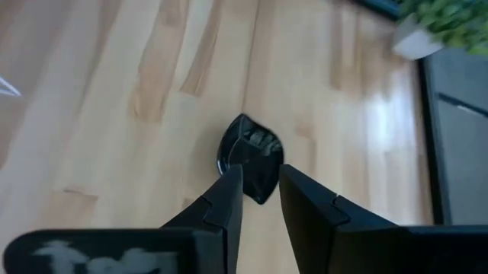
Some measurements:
**How far is it from the fingertips to the plate seen at column 250, row 155?
1. 11.0 in
2. 6.8 in
3. 4.2 in
4. 17.8 in**
2.

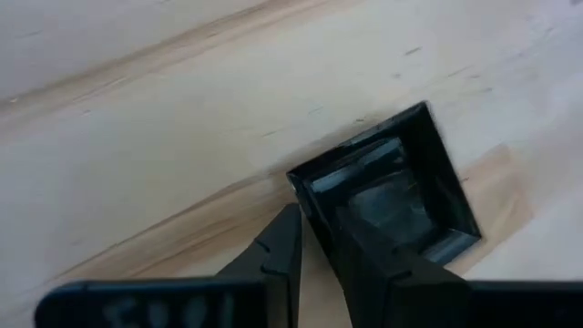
**How far is it from the fingertips to the small square plate seen at column 392, row 186?
1. 0.6 in
2. 1.3 in**
2.

